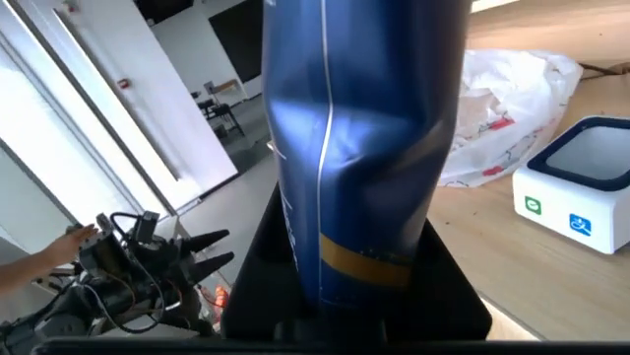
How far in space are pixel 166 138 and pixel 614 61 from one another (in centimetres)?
310.0

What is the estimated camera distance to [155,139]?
2970 mm

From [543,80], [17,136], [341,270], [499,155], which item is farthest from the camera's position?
[17,136]

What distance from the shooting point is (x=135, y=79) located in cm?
280.3

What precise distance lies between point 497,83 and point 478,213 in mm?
295

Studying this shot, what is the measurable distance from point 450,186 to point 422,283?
1.385 feet

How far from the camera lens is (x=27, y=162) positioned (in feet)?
8.506

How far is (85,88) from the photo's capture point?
2.659 metres

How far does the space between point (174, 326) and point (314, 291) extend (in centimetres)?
53.1

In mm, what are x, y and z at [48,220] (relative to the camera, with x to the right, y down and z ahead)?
(-2175, 330, 2668)

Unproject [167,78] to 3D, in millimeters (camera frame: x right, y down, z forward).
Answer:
(-1307, -917, 2916)

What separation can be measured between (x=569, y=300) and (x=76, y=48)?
10.938ft

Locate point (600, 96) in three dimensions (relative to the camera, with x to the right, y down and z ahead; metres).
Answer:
(0.431, -0.126, 0.480)

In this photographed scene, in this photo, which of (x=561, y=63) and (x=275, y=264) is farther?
(x=561, y=63)

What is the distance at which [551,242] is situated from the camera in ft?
1.034

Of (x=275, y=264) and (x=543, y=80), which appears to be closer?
(x=275, y=264)

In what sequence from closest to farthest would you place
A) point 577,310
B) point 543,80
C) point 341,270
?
point 341,270 → point 577,310 → point 543,80

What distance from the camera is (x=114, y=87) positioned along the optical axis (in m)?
2.751

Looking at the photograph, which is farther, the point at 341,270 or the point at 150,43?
the point at 150,43

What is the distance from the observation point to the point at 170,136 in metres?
3.023

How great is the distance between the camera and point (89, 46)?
102.94 inches

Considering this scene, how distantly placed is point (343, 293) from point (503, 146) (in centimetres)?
43.7

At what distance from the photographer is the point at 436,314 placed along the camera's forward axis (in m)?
0.069
